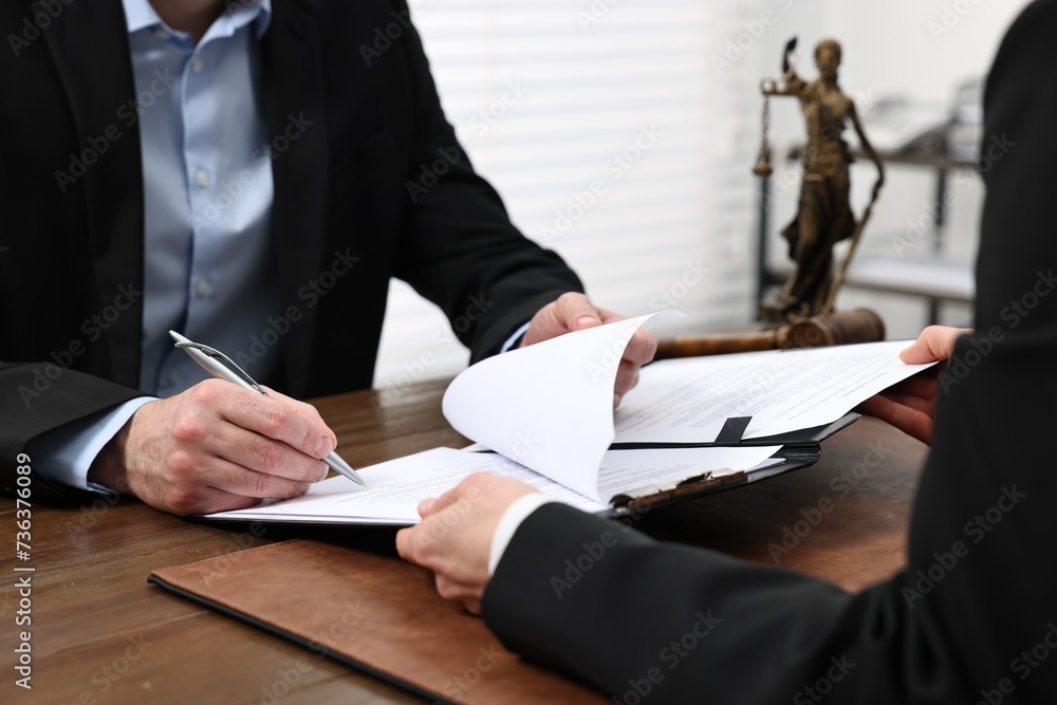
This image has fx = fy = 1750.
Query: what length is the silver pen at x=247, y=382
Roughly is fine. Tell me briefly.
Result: 0.14 m end to end.
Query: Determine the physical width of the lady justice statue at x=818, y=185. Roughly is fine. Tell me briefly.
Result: Just about 0.10 m.
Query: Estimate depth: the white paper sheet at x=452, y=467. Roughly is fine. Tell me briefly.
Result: About 1.02 m.
